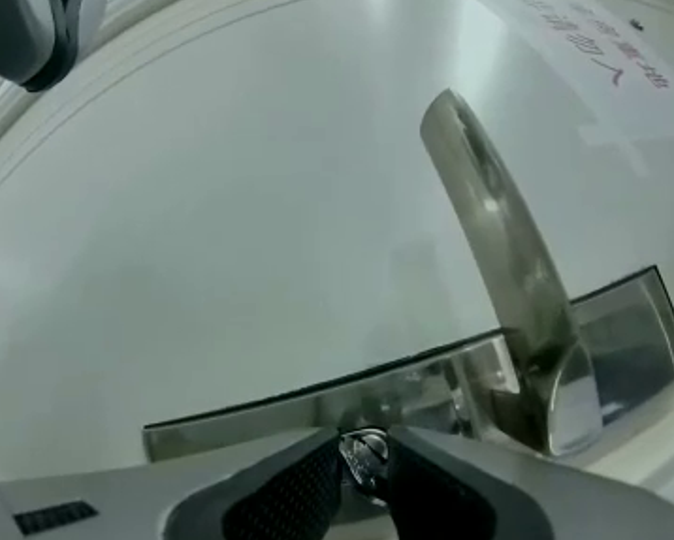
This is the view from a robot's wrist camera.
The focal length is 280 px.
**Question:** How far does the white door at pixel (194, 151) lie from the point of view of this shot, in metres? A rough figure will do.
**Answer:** 0.21 m

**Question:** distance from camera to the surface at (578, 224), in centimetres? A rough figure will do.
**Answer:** 14 cm

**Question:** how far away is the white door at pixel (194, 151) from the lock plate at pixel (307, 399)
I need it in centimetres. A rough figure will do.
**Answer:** 21 cm

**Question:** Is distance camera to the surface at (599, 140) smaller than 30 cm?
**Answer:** yes

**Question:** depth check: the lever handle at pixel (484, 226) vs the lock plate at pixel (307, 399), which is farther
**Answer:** the lock plate

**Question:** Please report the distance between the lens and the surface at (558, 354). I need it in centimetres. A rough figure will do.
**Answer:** 6 cm

